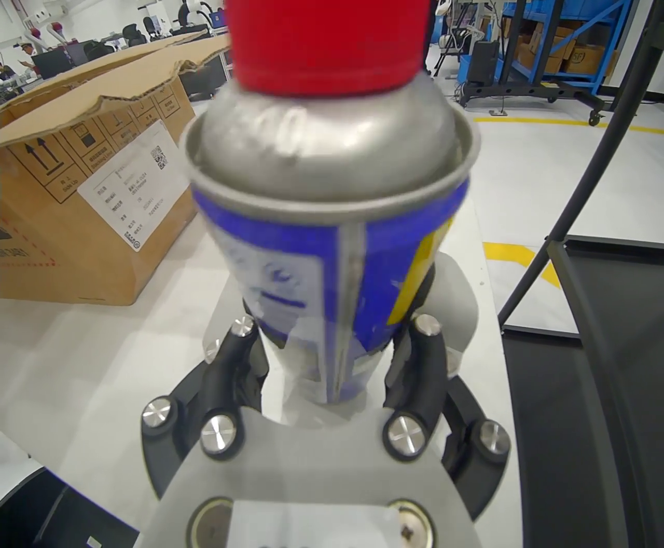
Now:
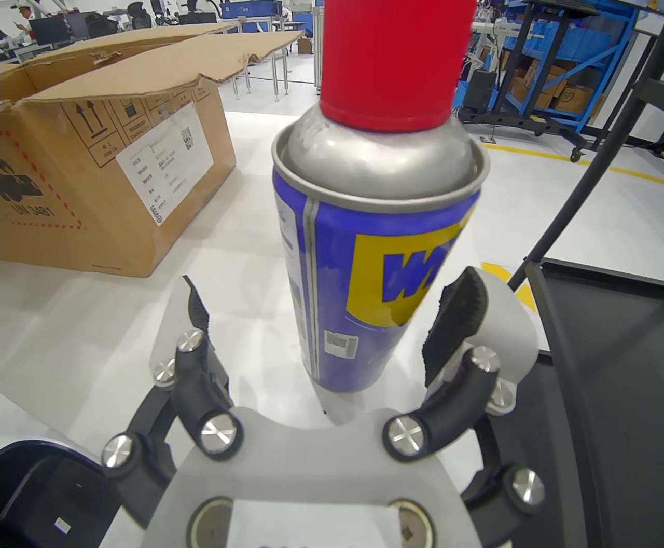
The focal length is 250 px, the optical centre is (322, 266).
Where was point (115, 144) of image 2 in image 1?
[74, 176]
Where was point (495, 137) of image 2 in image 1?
[506, 109]
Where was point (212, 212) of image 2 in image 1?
[196, 229]
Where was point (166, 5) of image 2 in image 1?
[160, 24]
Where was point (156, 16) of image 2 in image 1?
[151, 36]
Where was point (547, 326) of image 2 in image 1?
[574, 309]
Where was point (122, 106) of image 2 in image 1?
[78, 137]
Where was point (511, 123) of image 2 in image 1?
[521, 92]
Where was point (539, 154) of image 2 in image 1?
[555, 121]
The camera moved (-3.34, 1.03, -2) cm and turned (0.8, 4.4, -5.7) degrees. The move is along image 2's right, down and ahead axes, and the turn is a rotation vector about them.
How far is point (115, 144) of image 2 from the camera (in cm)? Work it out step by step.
Match in image 1: (74, 176)
Lens distortion: too large to triangulate
Depth by eye ≈ 18.8 cm
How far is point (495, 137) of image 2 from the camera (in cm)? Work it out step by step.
Match in image 1: (506, 109)
Lens distortion: too large to triangulate
Depth by eye ≈ 206.1 cm
